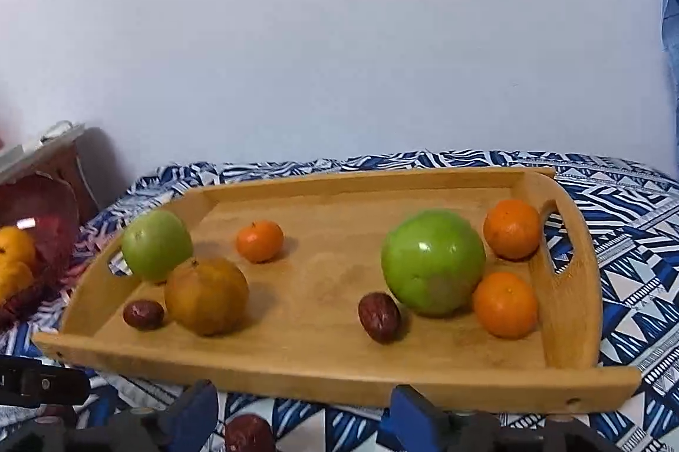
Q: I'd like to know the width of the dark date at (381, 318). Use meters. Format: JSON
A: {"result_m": 0.022}
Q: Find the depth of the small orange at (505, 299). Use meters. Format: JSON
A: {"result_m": 0.207}
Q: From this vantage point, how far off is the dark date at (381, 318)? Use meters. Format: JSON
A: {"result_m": 0.231}
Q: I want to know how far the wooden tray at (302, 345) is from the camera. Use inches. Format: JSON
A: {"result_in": 9.9}
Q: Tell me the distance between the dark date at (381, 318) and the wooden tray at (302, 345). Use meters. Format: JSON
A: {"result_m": 0.050}
